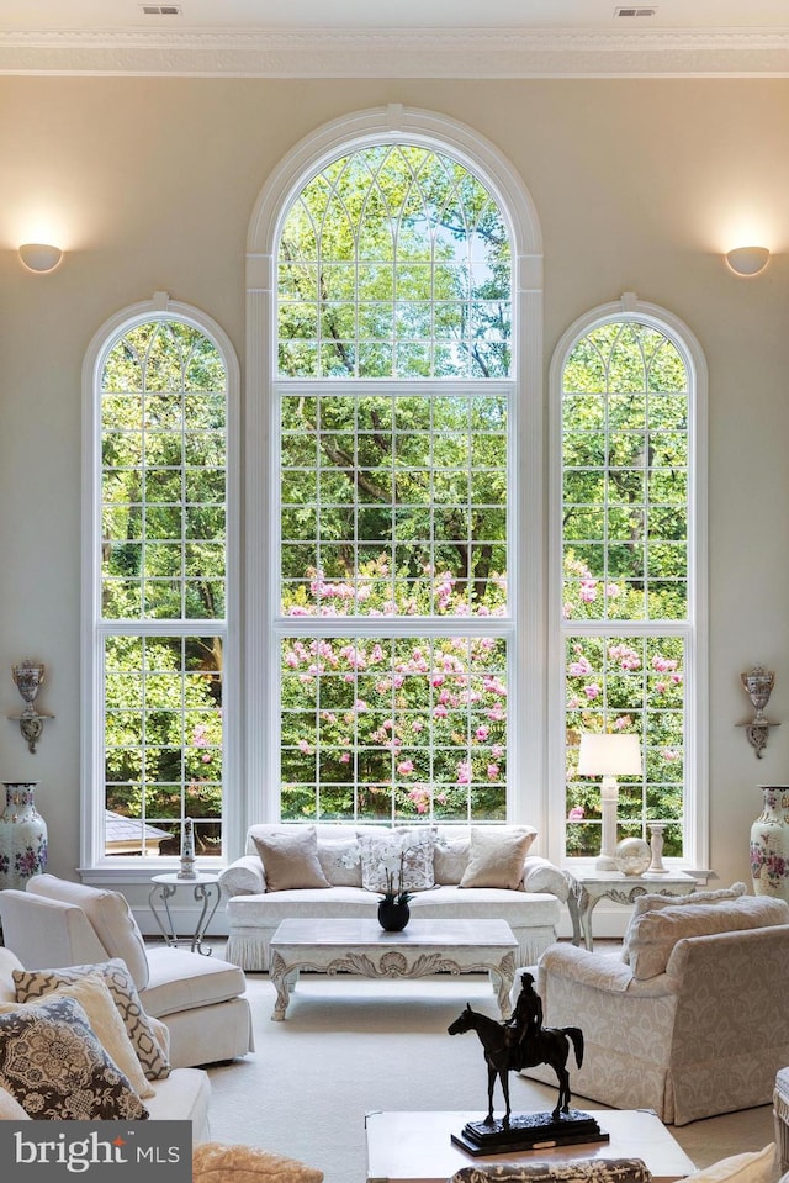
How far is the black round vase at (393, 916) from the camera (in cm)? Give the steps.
Edge pixels: (392, 895), (392, 933)
Physical size ≈ 18.9 cm
Apparent size = 933 - 895 = 38 px
Focal length ≈ 1250 px
Distance = focal length * physical size / apparent size = 1250 * 18.9 / 38 = 621.7 cm
